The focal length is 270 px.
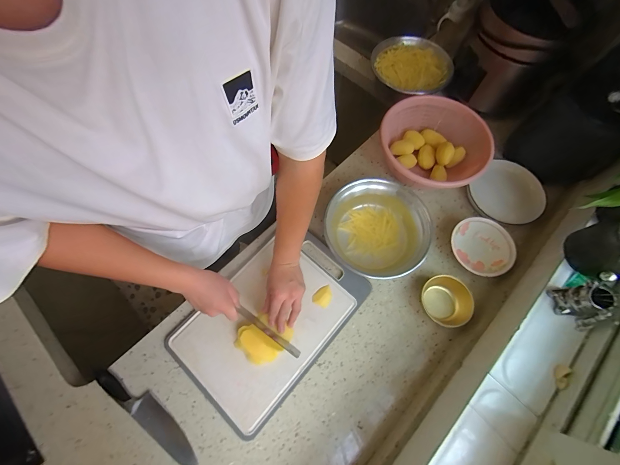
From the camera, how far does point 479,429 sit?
0.440 meters

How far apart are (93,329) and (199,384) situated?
887mm

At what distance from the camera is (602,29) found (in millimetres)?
667

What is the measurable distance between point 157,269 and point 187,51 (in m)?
0.375

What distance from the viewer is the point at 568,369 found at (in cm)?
46.4

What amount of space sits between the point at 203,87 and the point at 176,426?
656 mm

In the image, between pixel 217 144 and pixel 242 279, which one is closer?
pixel 217 144

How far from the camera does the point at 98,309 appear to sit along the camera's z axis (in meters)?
1.225

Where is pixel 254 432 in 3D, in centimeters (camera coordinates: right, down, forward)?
(-11.6, 41.5, 55.2)

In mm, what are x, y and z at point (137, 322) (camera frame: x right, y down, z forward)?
(-840, 440, 1298)

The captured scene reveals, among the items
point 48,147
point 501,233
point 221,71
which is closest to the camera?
point 48,147

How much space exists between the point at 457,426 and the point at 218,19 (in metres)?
0.630

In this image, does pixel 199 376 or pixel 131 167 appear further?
pixel 199 376

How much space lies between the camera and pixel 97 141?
212 mm

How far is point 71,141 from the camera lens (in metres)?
0.201

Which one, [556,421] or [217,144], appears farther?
[556,421]

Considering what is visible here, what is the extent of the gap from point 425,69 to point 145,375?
1.124 meters

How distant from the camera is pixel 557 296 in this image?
50.9cm

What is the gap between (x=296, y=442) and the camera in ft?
1.790

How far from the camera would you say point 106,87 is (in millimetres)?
188

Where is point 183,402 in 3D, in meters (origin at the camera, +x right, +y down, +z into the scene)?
(-0.272, 0.365, 0.573)

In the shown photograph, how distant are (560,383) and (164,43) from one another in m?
0.714

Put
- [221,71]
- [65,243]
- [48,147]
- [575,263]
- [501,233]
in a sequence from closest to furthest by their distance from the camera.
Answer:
[48,147] < [221,71] < [65,243] < [575,263] < [501,233]
